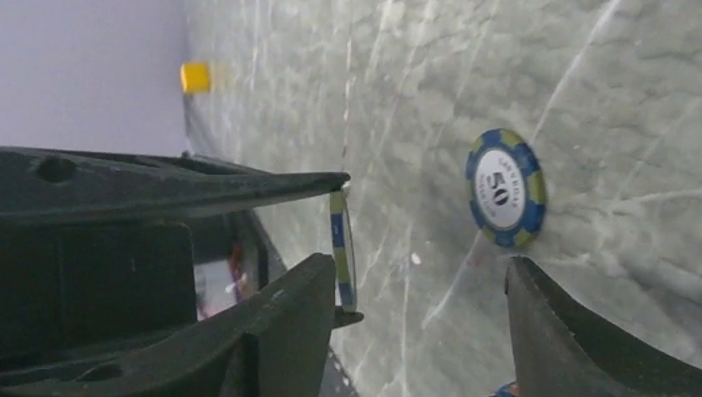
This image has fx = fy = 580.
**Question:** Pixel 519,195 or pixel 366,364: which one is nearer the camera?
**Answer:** Pixel 519,195

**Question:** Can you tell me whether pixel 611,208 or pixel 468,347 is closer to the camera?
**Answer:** Pixel 611,208

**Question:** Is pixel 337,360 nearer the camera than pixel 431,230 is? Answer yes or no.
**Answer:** No

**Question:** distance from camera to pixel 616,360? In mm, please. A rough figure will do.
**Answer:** 75 millimeters

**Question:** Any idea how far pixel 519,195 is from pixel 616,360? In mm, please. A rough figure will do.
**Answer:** 106 millimeters

